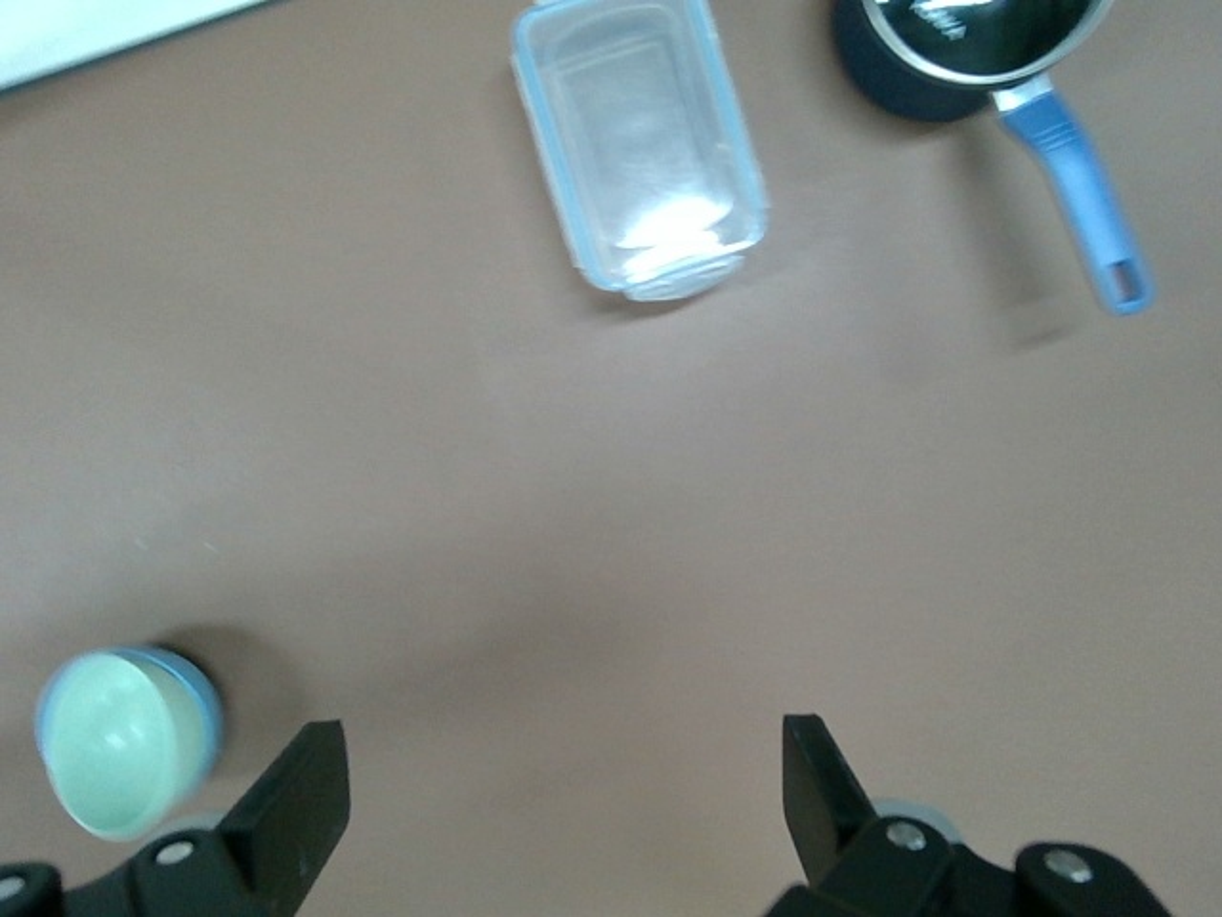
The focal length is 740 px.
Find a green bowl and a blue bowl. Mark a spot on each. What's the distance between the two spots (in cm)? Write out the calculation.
Green bowl: pixel (113, 742), depth ≈ 58.3 cm
Blue bowl: pixel (193, 677), depth ≈ 58.1 cm
Gap in the image plane ≈ 8.4 cm
Depth gap = 58.3 - 58.1 = 0.2 cm
Straight-line distance = √(gap in the image plane² + depth gap²) = √(8.4² + 0.2²) = 8.4 cm
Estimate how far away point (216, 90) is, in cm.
57.8
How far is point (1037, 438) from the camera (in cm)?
58.8
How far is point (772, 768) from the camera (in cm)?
61.2
